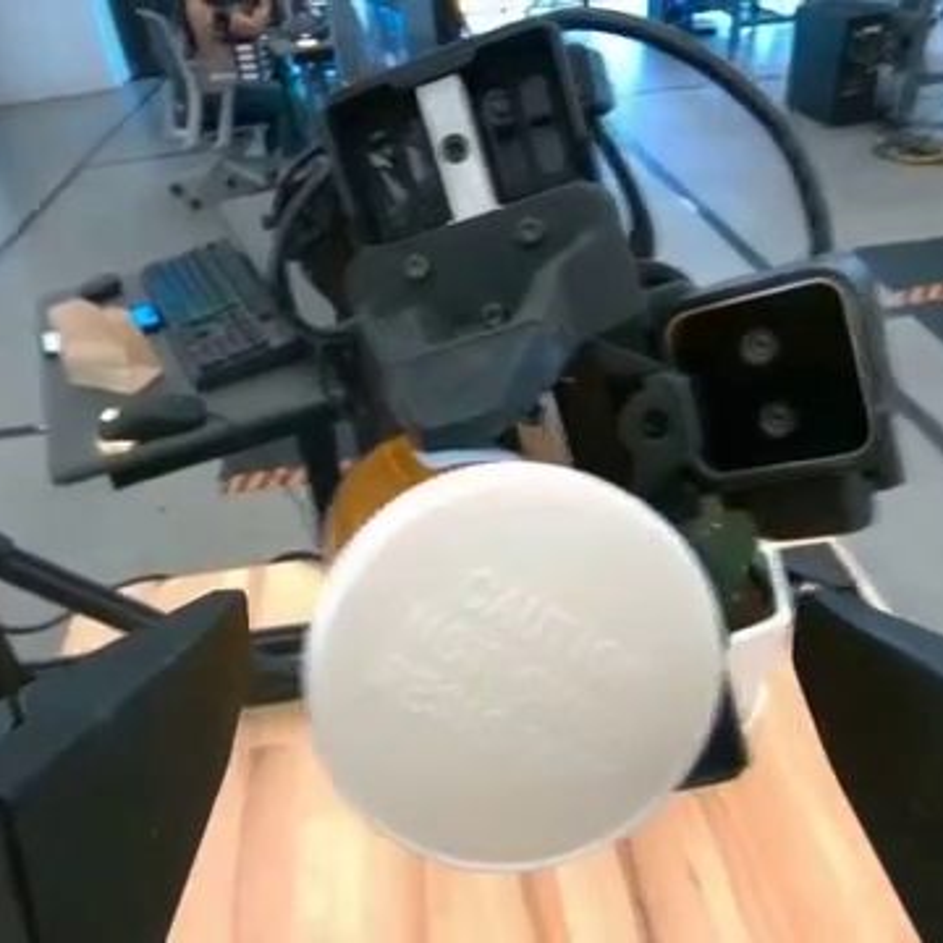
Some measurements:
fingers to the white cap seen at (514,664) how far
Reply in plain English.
The Euclidean distance from the gripper fingertips to the white cap seen at (514,664) is 1.9 cm.
